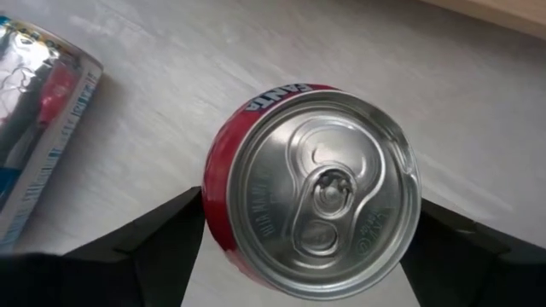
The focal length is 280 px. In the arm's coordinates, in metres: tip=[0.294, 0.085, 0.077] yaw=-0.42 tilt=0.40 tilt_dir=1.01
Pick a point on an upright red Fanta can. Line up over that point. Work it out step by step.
Upright red Fanta can: pixel (311, 192)
Spot straight below the gripper: (298, 200)
Error right in the picture ≈ -0.002 m
Error up in the picture ≈ 0.007 m
Picture right, in the arm's axes = (cos(yaw), sin(yaw)) = (cos(-0.42), sin(-0.42)) = (0.913, -0.408)
Picture up, in the arm's axes = (-sin(yaw), cos(yaw)) = (0.408, 0.913)
Move = error right × picture right + error up × picture up = -0.002 × (0.913, -0.408) + 0.007 × (0.408, 0.913) = (0.001, 0.007) m
New position = tip + move = (0.294, 0.085) + (0.001, 0.007) = (0.295, 0.092) m
Length of the move = √(0.001² + 0.007²) = 0.007 m
Lined up to begin with (within 0.02 m)? 0.007 < 0.02, so yes
